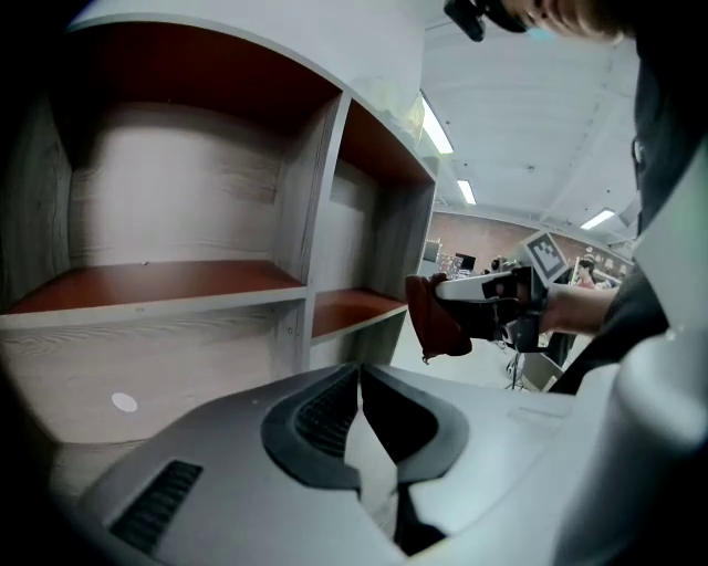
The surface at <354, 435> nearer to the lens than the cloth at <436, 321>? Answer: no
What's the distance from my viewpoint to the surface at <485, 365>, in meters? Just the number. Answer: 1.66
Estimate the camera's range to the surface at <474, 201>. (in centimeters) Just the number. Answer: 329
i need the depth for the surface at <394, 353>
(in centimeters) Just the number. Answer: 41
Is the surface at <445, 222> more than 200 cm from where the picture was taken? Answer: yes
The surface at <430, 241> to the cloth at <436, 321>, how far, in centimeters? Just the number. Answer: 246
